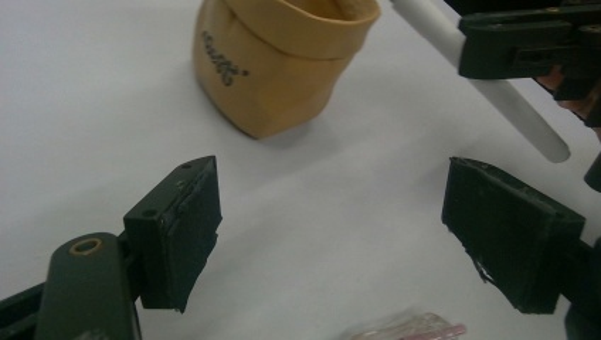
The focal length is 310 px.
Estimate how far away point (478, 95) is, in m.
0.315
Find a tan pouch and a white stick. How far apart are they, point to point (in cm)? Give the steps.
Tan pouch: at (277, 46), depth ≈ 12.6 cm
White stick: at (431, 26), depth ≈ 13.9 cm
Offset in the image plane ≈ 7.1 cm
Depth offset = 13.9 - 12.6 = 1.3 cm
Distance = √(offset in the image plane² + depth offset²) = √(7.1² + 1.3²) = 7.2 cm
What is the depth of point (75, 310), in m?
0.046
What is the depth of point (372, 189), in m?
0.186
